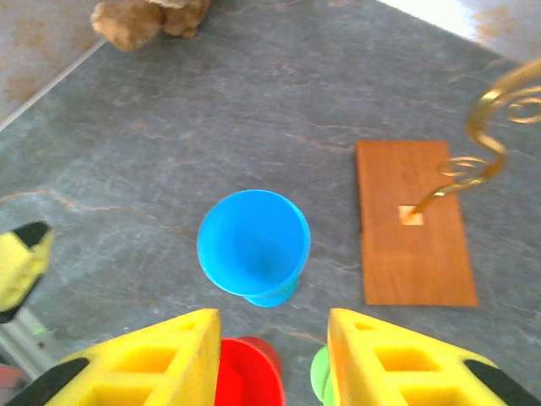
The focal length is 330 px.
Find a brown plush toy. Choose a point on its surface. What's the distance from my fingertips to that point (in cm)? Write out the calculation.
Where the fingertips would meet: at (275, 324), depth ≈ 9.3 cm
Brown plush toy: at (128, 23), depth ≈ 45.5 cm
Ahead = object depth - fingertip depth = 45.5 - 9.3 = 36.2 cm
Right of the fingertips ≈ -20.2 cm
Down from the fingertips ≈ -28.1 cm
Straight-line distance = sqrt(ahead^2 + right^2 + down^2) = sqrt(36.2^2 + (-20.2)^2 + (-28.1)^2) = 50.1 cm
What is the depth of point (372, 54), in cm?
52.7
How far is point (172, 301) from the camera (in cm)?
39.8
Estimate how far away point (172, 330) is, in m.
0.08
